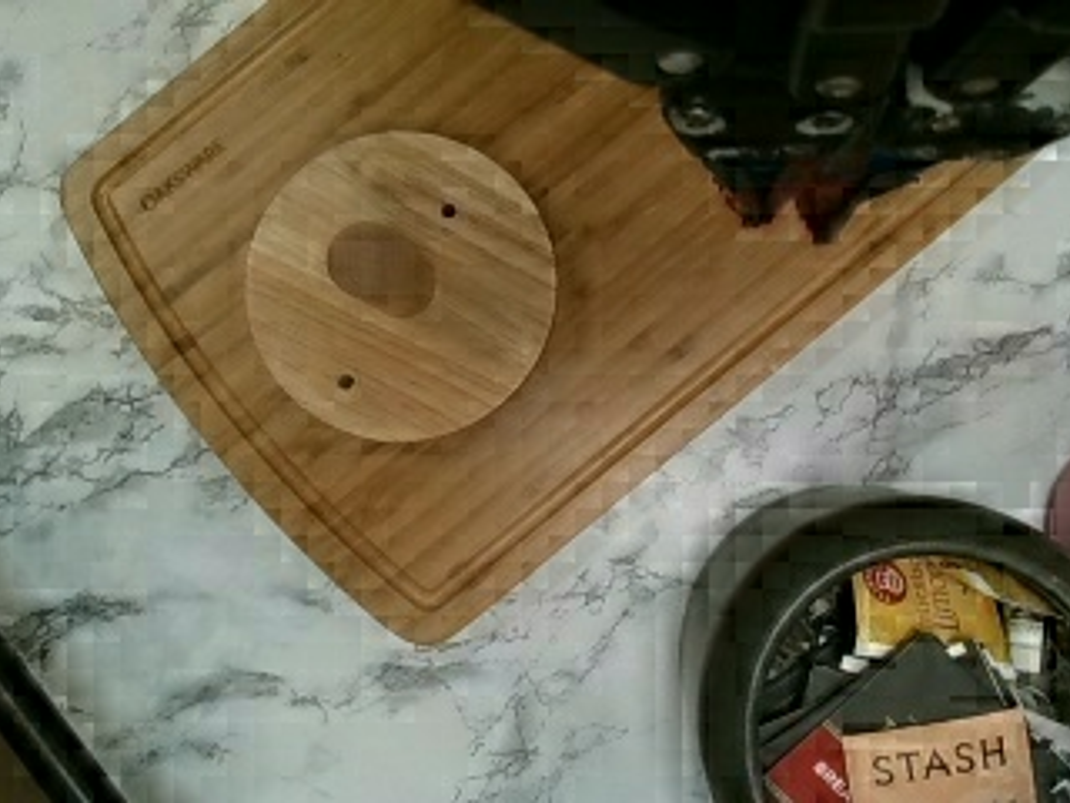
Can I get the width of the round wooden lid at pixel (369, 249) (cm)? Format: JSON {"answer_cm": 13.9}
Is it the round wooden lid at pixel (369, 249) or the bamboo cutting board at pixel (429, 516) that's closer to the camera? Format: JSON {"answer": "round wooden lid"}
